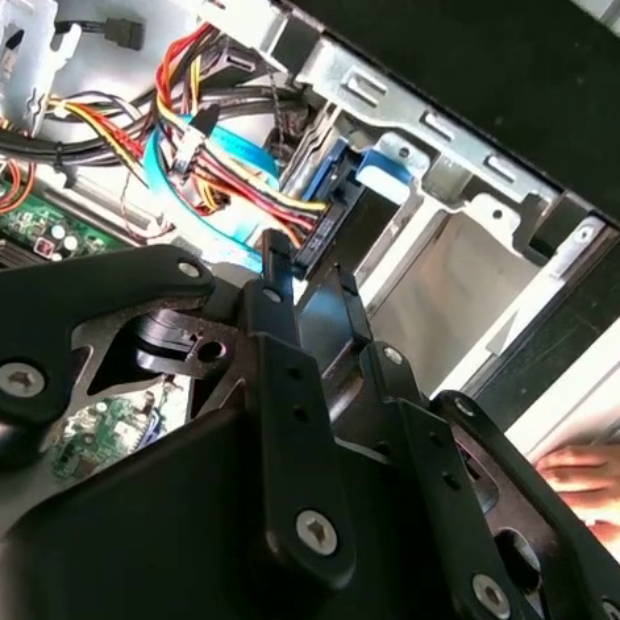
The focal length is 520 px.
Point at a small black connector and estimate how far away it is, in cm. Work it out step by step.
Pixel: (121, 32)
Endpoints: (104, 29), (144, 38)
Apparent size = sqrt((144 - 104)^2 + (38 - 29)^2) = 41 px
Actual size: about 2.1 cm
Distance from the camera = focal length * actual size / apparent size = 520 * 2.1 / 41 = 26.6 cm
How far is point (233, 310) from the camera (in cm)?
11.9
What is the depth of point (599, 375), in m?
0.37
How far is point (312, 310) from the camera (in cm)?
15.6
